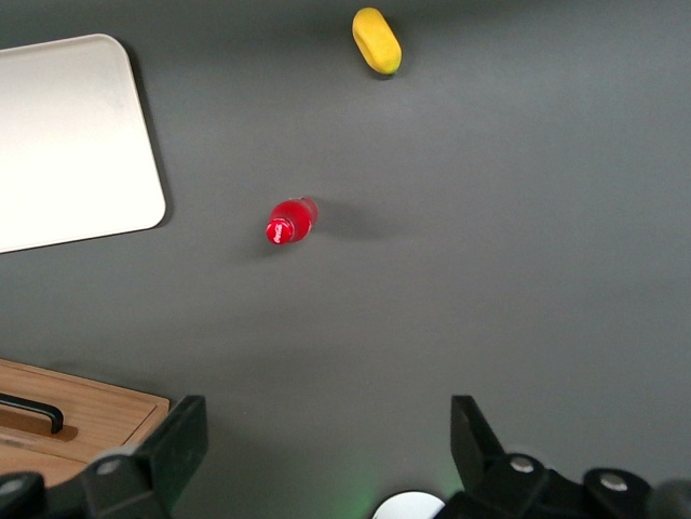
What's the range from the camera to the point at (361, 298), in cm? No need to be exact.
I'd estimate 65 cm.
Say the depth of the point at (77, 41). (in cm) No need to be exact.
Its depth is about 56 cm.
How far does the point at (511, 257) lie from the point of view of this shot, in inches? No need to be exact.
25 in or so.
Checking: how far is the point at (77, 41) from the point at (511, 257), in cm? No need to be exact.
Close to 69 cm.
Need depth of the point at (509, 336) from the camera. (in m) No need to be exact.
It's about 0.67 m away.
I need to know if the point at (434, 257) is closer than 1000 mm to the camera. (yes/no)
Yes.
